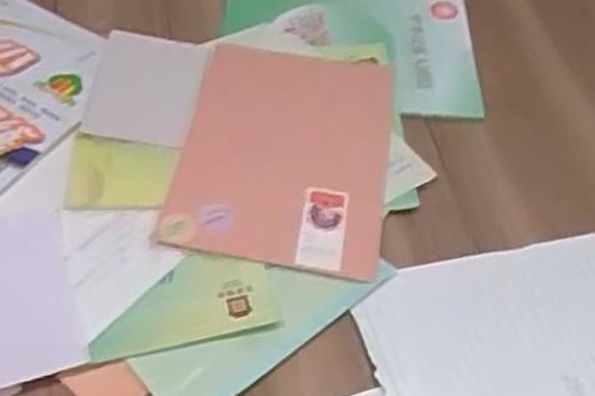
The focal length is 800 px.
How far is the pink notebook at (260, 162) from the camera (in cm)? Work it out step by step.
Edges: (178, 156), (385, 193)
True span ≈ 19.0 cm
Apparent span = sqrt((385 - 178)^2 + (193 - 156)^2) = 210 px
Depth = focal length * true span / apparent span = 800 * 19.0 / 210 = 72.4 cm
